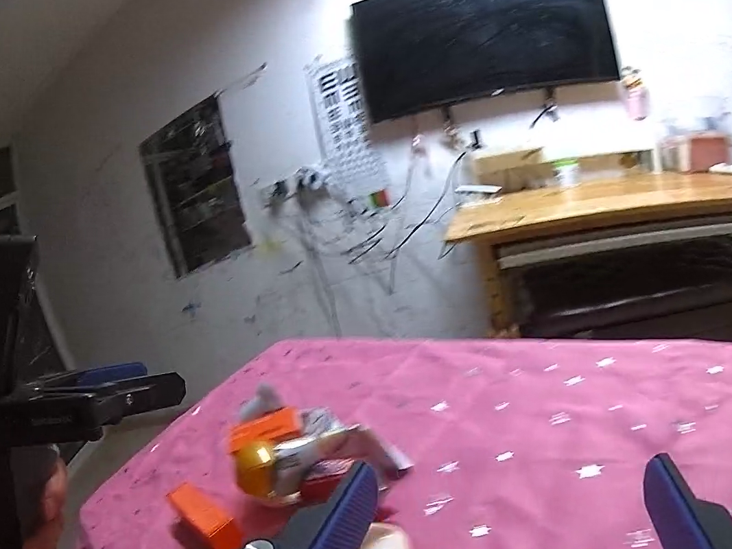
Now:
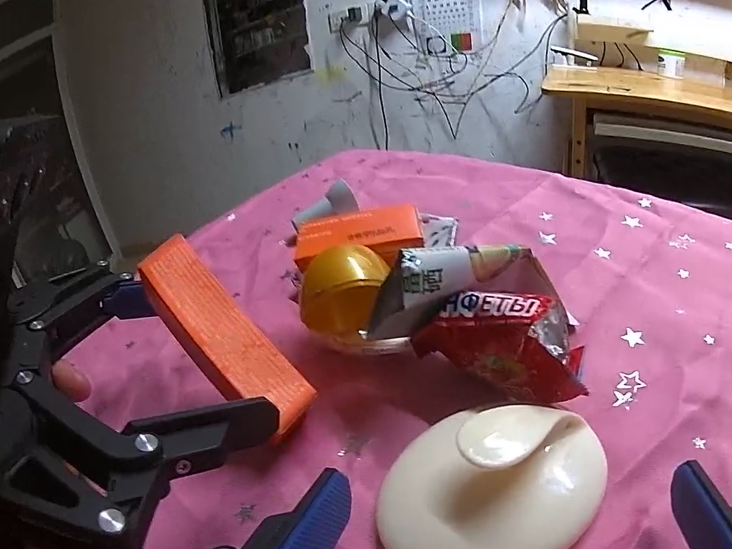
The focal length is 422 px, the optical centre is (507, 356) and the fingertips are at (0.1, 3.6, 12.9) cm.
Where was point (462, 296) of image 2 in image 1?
[316, 465]
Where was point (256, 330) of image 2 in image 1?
[211, 496]
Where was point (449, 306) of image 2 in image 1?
[311, 472]
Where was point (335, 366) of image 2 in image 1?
[266, 514]
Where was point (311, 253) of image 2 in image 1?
[238, 448]
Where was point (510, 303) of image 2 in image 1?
[332, 465]
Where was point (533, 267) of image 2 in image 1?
[367, 437]
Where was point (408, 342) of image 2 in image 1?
[299, 495]
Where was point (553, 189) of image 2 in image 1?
[419, 357]
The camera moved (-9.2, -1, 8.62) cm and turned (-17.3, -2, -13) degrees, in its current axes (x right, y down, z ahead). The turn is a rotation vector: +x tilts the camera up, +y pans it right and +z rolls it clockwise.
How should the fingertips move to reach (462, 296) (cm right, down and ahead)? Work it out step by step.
Same point in image 1: (316, 465)
Lens distortion: too large to triangulate
Depth ≈ 14.5 cm
Right of the camera = (x - centre x) * depth / focal length = (462 - 507) * 14.5 / 422 = -1.5 cm
Down from the camera = (y - centre y) * depth / focal length = (296 - 356) * 14.5 / 422 = -2.1 cm
Offset = (right, down, depth) - fingertips = (-1.5, -2.1, 14.5) - (0.1, 3.6, 12.9) = (-1.6, -5.7, 1.6) cm
Between the fingers? no
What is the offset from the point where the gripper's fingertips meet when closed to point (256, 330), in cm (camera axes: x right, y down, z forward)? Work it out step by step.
Same point in image 1: (211, 496)
Lens distortion: too large to triangulate
Depth ≈ 14.3 cm
Right of the camera ≈ -9.7 cm
Down from the camera ≈ -1.0 cm
Offset = (right, down, depth) - fingertips = (-9.7, -1.0, 14.3) - (0.1, 3.6, 12.9) = (-9.8, -4.6, 1.4) cm
Between the fingers? no
